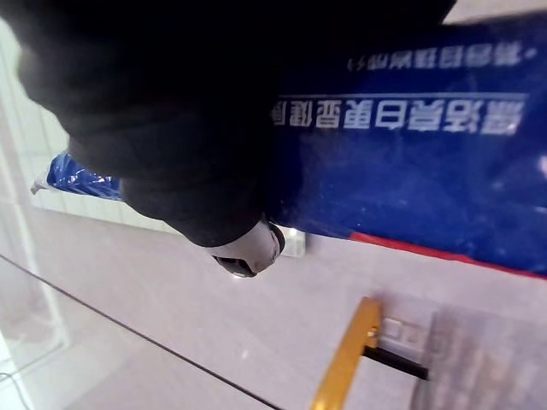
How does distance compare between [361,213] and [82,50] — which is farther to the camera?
[361,213]

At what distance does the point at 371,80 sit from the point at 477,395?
0.238 metres

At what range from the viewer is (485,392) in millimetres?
177

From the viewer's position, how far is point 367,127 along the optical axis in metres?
0.064

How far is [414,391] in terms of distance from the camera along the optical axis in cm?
20.3

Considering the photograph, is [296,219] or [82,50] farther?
[296,219]

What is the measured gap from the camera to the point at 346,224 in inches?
2.85

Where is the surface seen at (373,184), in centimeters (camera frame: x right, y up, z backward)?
(2.7, 0.8, -6.6)

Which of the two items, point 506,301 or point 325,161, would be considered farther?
point 506,301

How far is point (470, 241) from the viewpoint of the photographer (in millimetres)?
59

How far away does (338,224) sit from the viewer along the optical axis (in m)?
0.074

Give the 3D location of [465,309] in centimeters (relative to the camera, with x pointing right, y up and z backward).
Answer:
(13.5, -6.5, -17.4)

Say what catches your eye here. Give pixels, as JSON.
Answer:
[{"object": "yellow-railed wall rack", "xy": [347, 367]}]

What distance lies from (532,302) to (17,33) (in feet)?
0.809

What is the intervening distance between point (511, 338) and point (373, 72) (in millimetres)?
204

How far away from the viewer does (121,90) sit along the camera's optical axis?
41 millimetres

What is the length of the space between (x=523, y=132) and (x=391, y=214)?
29 mm

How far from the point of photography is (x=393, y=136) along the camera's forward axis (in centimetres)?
6.1
